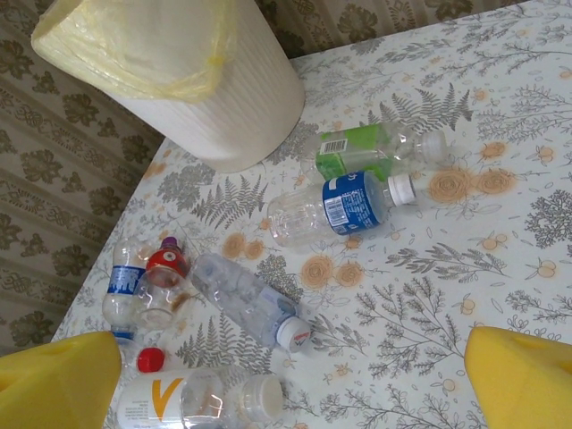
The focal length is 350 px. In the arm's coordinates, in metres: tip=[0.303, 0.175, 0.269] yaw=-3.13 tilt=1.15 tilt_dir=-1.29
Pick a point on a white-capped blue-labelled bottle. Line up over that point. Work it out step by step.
White-capped blue-labelled bottle: pixel (340, 204)
Going straight down, the gripper lands at: (462, 422)
Gap right in the picture ≈ -0.051 m
Gap up in the picture ≈ 0.193 m
Picture right, in the arm's axes = (cos(yaw), sin(yaw)) = (cos(-3.13), sin(-3.13)) = (-1.000, -0.012)
Picture up, in the arm's axes = (-sin(yaw), cos(yaw)) = (0.012, -1.000)
Move = gap right × picture right + gap up × picture up = -0.051 × (-1.000, -0.012) + 0.193 × (0.012, -1.000) = (0.053, -0.192) m
Goal = tip + move = (0.303, 0.175) + (0.053, -0.192) = (0.356, -0.017) m
Distance to move = √(0.053² + (-0.192)²) = 0.199 m
Lined up before moving (within 0.02 m)? 0.199 ≥ 0.02, so no
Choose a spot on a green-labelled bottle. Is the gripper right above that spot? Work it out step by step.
Green-labelled bottle: pixel (357, 152)
Going straight down, the gripper lands at: (462, 422)
Gap right in the picture ≈ -0.023 m
Gap up in the picture ≈ 0.255 m
Picture right, in the arm's axes = (cos(yaw), sin(yaw)) = (cos(-3.13), sin(-3.13)) = (-1.000, -0.012)
Picture up, in the arm's axes = (-sin(yaw), cos(yaw)) = (0.012, -1.000)
Move = gap right × picture right + gap up × picture up = -0.023 × (-1.000, -0.012) + 0.255 × (0.012, -1.000) = (0.026, -0.255) m
Goal = tip + move = (0.303, 0.175) + (0.026, -0.255) = (0.329, -0.080) m
Distance to move = √(0.026² + (-0.255)²) = 0.256 m
Lined up (within 0.02 m)? 0.256 ≥ 0.02, so no
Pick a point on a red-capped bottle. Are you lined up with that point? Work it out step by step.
Red-capped bottle: pixel (161, 283)
Going straight down, the gripper lands at: (462, 422)
Gap right in the picture ≈ -0.329 m
Gap up in the picture ≈ 0.184 m
Picture right, in the arm's axes = (cos(yaw), sin(yaw)) = (cos(-3.13), sin(-3.13)) = (-1.000, -0.012)
Picture up, in the arm's axes = (-sin(yaw), cos(yaw)) = (0.012, -1.000)
Move = gap right × picture right + gap up × picture up = -0.329 × (-1.000, -0.012) + 0.184 × (0.012, -1.000) = (0.331, -0.180) m
Goal = tip + move = (0.303, 0.175) + (0.331, -0.180) = (0.634, -0.005) m
Distance to move = √(0.331² + (-0.180)²) = 0.377 m
Lined up (within 0.02 m)? 0.377 ≥ 0.02, so no
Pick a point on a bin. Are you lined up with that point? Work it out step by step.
Bin: pixel (241, 98)
Going straight down, the gripper lands at: (462, 422)
Gap right in the picture ≈ -0.147 m
Gap up in the picture ≈ 0.375 m
Picture right, in the arm's axes = (cos(yaw), sin(yaw)) = (cos(-3.13), sin(-3.13)) = (-1.000, -0.012)
Picture up, in the arm's axes = (-sin(yaw), cos(yaw)) = (0.012, -1.000)
Move = gap right × picture right + gap up × picture up = -0.147 × (-1.000, -0.012) + 0.375 × (0.012, -1.000) = (0.151, -0.373) m
Goal = tip + move = (0.303, 0.175) + (0.151, -0.373) = (0.454, -0.198) m
Distance to move = √(0.151² + (-0.373)²) = 0.402 m
Lined up (within 0.02 m)? 0.402 ≥ 0.02, so no
